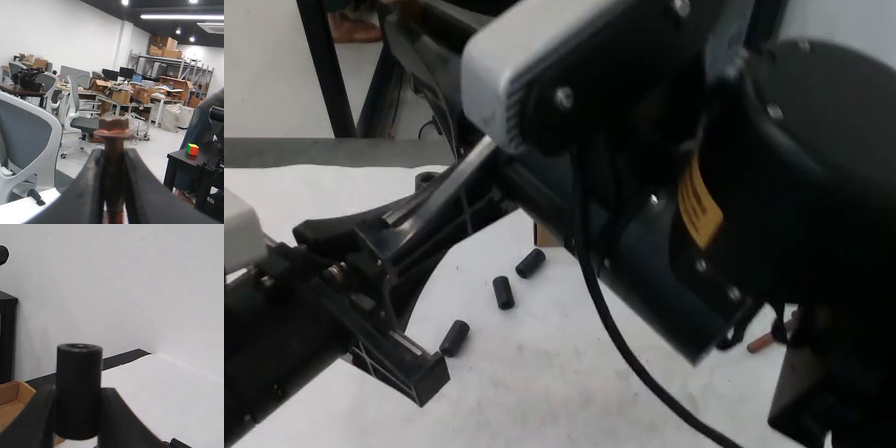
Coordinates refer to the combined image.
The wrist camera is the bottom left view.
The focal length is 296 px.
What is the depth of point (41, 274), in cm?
129.2
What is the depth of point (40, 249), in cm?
126.5
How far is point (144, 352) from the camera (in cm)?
90.6
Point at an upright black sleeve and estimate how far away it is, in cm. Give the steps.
Position in the image: (78, 378)
Opposite edges: (77, 440), (80, 343)
Size in the image = √((80 - 77)² + (440 - 343)²) = 97 px
Physical size ≈ 3.5 cm
Depth = focal length · physical size / size in the image = 296 · 3.5 / 97 = 10.7 cm
